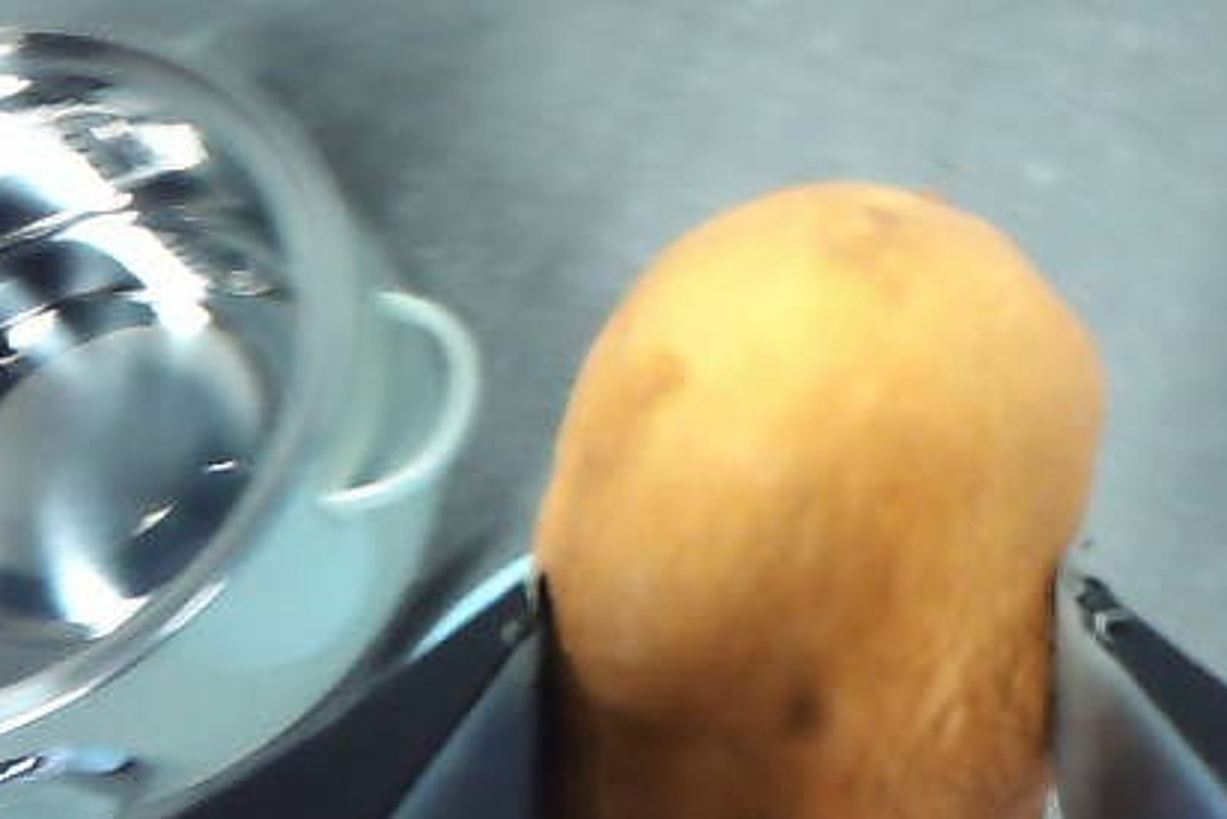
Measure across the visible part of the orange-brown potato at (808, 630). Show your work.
Actual size ≈ 4.5 cm
Edge pixels: (552, 593), (1050, 665)
Apparent size = √((1050 − 552)² + (665 − 593)²) = 503 px
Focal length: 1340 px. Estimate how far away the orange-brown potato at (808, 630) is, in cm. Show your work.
Distance from the camera = focal length × actual size / apparent size = 1340 × 4.5 / 503 = 12.0 cm
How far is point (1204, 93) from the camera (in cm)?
59.7
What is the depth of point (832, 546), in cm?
11.0
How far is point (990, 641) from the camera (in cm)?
11.6
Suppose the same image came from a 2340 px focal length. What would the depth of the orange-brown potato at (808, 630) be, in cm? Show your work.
Distance from the camera = focal length × actual size / apparent size = 2340 × 4.5 / 503 = 20.9 cm
